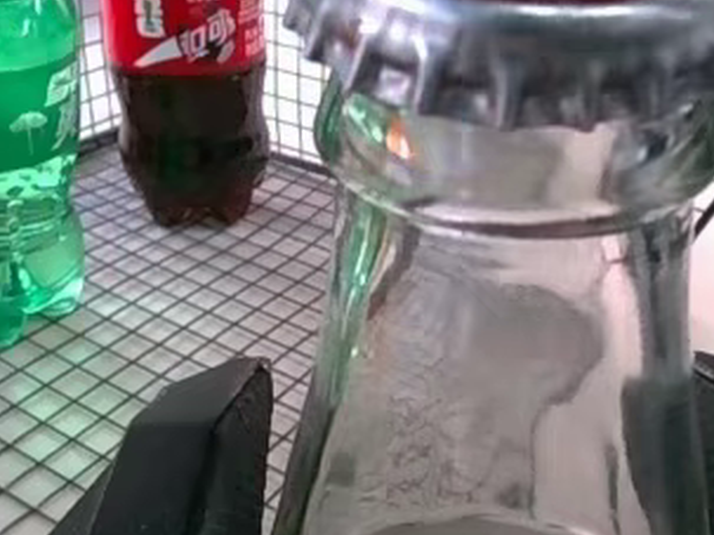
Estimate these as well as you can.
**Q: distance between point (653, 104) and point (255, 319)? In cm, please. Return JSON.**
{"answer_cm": 27.2}

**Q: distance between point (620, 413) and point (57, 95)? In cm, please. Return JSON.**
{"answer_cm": 23.8}

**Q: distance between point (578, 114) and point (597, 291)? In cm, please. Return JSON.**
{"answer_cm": 1.6}

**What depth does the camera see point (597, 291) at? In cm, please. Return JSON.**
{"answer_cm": 7.3}

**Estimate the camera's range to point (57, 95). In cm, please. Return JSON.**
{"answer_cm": 27.7}

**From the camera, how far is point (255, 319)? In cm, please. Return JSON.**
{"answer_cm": 33.0}

